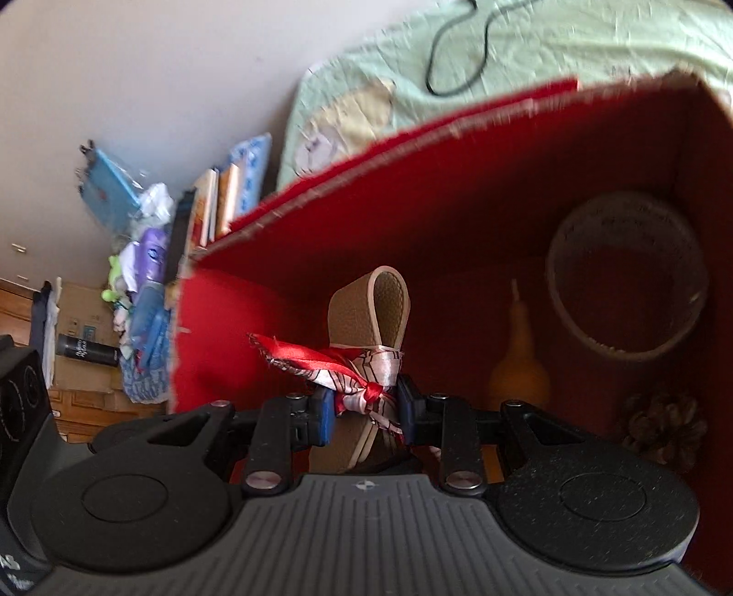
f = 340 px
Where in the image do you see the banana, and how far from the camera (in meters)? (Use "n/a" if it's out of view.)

n/a

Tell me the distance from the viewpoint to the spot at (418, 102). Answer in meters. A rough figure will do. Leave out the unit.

0.31

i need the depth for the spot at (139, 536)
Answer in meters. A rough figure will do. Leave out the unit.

0.04

